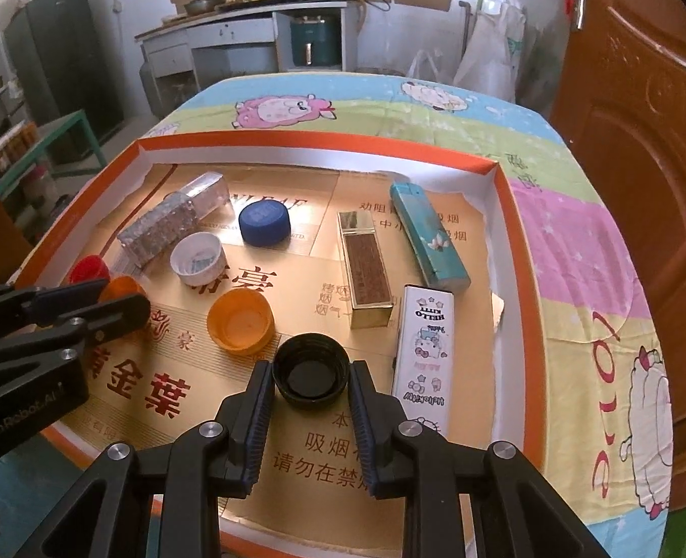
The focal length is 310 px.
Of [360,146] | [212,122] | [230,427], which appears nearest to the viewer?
[230,427]

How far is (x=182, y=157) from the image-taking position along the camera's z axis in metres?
0.229

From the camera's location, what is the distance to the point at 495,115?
33.3 cm

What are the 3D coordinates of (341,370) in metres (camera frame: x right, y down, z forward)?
(0.000, 0.036, 0.120)

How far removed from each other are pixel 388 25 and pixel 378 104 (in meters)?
1.597

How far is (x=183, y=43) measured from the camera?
3.759 feet

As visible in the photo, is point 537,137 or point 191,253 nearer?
point 191,253

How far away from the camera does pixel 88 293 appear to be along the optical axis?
130mm

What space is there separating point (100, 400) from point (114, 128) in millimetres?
2838

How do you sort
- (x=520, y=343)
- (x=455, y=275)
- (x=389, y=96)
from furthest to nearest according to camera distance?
(x=389, y=96) > (x=455, y=275) > (x=520, y=343)

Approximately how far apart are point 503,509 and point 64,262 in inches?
10.81

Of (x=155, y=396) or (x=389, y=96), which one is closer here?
(x=155, y=396)

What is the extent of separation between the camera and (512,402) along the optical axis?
11.4cm

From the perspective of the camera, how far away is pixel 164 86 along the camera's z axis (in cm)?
140.6

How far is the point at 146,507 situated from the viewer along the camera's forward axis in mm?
53

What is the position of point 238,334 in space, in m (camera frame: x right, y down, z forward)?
(-0.047, 0.025, 0.135)

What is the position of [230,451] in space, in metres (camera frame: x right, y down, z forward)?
(-0.029, 0.045, 0.069)

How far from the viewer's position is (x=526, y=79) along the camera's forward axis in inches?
39.24

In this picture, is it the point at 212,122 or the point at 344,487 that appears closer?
the point at 344,487

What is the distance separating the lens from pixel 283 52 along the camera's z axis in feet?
4.069

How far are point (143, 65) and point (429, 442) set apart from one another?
232.2 centimetres

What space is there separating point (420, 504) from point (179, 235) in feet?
0.617

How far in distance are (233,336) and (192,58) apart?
180.3cm
